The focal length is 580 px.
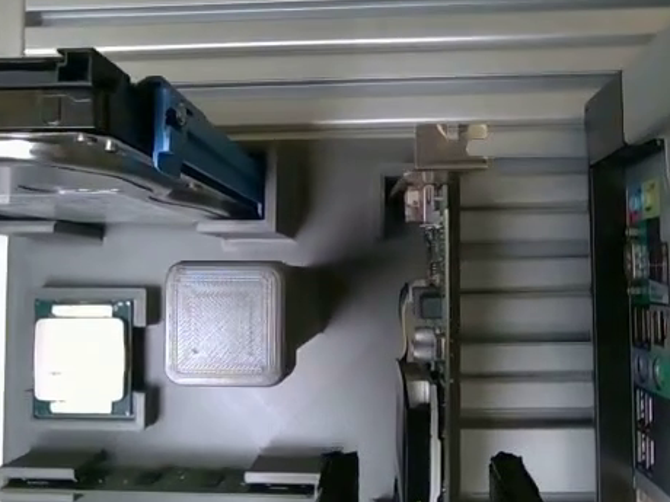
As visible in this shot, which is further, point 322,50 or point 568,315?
point 322,50

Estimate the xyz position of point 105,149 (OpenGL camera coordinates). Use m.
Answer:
(-0.053, 0.024, -0.137)

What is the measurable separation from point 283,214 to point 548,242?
0.124 metres

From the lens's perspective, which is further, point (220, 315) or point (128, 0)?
point (128, 0)

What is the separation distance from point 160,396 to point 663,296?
225mm

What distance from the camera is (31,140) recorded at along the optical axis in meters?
0.132

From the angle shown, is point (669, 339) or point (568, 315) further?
point (568, 315)

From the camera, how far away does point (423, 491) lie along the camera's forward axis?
0.186m

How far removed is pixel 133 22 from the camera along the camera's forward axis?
0.297 metres

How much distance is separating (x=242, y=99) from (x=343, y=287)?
0.346 feet

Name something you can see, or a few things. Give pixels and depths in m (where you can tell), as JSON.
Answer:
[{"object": "thin memory stick", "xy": [162, 479], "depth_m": 0.264}, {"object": "grey parts tray", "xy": [335, 214], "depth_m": 0.273}, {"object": "processor chip", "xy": [85, 360], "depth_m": 0.268}, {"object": "gpu", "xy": [430, 336], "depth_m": 0.194}, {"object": "blue clip", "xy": [204, 154], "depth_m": 0.179}, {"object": "clear square cover", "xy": [225, 322]}]

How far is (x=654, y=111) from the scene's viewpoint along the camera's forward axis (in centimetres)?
18.5

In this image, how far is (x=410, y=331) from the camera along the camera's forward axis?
208 mm

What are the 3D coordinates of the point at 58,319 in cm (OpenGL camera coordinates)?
(-12.6, -3.1, -27.1)

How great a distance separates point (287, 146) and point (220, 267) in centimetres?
15.4

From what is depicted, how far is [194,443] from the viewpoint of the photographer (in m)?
0.276

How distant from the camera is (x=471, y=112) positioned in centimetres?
27.2

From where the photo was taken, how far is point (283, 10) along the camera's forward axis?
11.29 inches
